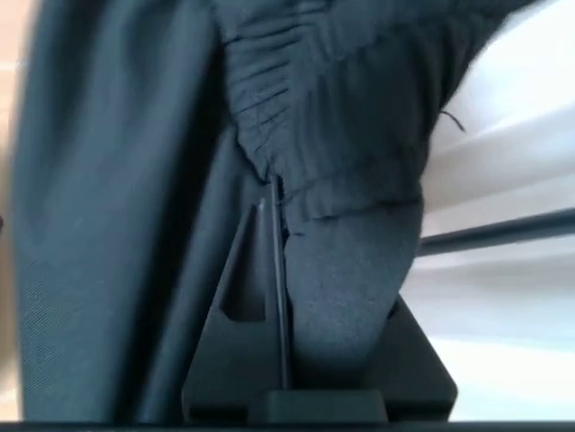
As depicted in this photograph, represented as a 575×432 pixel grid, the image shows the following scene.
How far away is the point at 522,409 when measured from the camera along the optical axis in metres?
0.677

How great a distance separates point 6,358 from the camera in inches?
34.83

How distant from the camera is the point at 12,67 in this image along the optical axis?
1004 mm

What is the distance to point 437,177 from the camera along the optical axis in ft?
2.221

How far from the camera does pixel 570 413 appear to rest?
0.607 metres

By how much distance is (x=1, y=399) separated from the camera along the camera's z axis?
2.875 feet

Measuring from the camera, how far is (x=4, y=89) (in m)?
0.989

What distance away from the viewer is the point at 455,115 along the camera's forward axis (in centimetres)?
62.2

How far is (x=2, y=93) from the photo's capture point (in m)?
0.986
